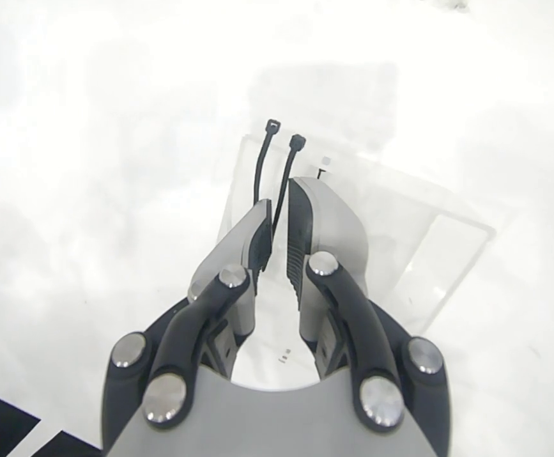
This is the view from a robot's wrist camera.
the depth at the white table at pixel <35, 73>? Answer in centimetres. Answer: approx. 16.5cm
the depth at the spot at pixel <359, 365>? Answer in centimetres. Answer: approx. 6.6cm
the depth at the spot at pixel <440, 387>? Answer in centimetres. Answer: approx. 6.7cm
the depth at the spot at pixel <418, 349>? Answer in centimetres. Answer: approx. 7.2cm
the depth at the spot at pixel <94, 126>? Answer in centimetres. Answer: approx. 16.8cm
